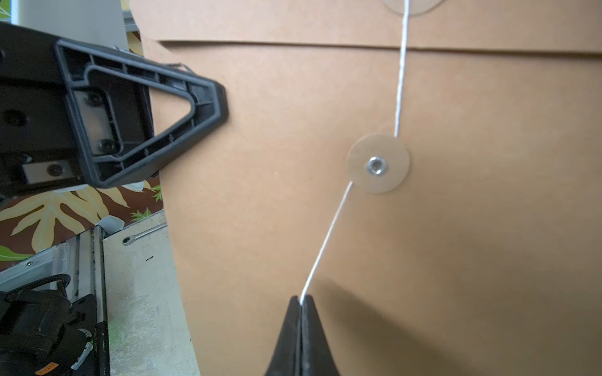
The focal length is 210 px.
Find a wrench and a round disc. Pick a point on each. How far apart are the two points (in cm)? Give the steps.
Wrench: at (128, 239), depth ~ 53.8 cm
Round disc: at (381, 148), depth ~ 8.0 cm
Difference in the image plane ~ 48.8 cm
Depth difference = 53.8 - 8.0 = 45.8 cm
Distance = sqrt(difference in the image plane**2 + depth difference**2) = sqrt(48.8**2 + 45.8**2) = 66.9 cm
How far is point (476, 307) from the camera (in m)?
0.088
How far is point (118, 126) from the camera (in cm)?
10.9
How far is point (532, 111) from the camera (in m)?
0.063
